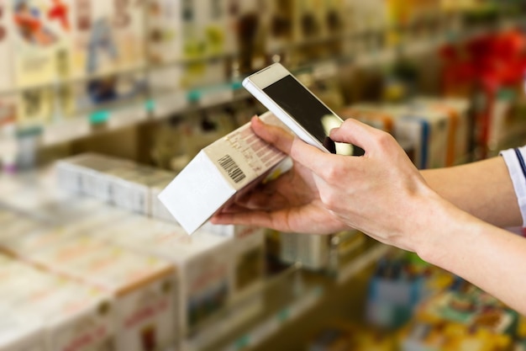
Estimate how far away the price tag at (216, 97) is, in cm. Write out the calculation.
Endpoints: (199, 98), (233, 93)
Real size ≈ 6.6 cm
Apparent size = √((233 − 199)² + (98 − 93)²) = 34 px
Focal length ≈ 680 px
Distance from the camera = focal length × real size ÷ apparent size = 680 × 6.6 ÷ 34 = 132.0 cm
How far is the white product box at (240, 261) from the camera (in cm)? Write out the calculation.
Endpoints: (233, 226), (233, 295)
Real size ≈ 12.4 cm
Apparent size = 295 − 226 = 69 px
Distance from the camera = focal length × real size ÷ apparent size = 680 × 12.4 ÷ 69 = 122.2 cm
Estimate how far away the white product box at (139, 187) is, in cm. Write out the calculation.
Endpoints: (108, 173), (172, 173)
Real size ≈ 11.0 cm
Apparent size = 172 − 108 = 64 px
Distance from the camera = focal length × real size ÷ apparent size = 680 × 11.0 ÷ 64 = 116.9 cm
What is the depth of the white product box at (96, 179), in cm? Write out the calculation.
Endpoints: (56, 170), (137, 164)
Real size ≈ 15.2 cm
Apparent size = √((137 − 56)² + (170 − 164)²) = 81 px
Distance from the camera = focal length × real size ÷ apparent size = 680 × 15.2 ÷ 81 = 127.6 cm
